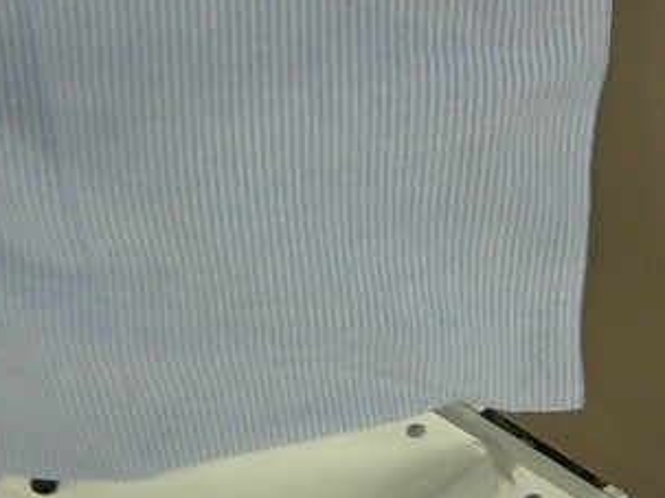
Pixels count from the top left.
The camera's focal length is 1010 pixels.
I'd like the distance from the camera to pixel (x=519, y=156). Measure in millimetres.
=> Around 311 millimetres.
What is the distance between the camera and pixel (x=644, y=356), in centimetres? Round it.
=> Pixel (x=644, y=356) sits about 38 centimetres away.
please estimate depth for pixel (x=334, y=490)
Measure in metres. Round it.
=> Its depth is about 0.42 metres.
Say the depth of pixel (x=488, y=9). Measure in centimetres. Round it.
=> I'd estimate 28 centimetres.
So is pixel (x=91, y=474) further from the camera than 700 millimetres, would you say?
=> No
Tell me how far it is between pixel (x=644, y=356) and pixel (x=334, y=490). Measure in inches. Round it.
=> Around 5 inches.
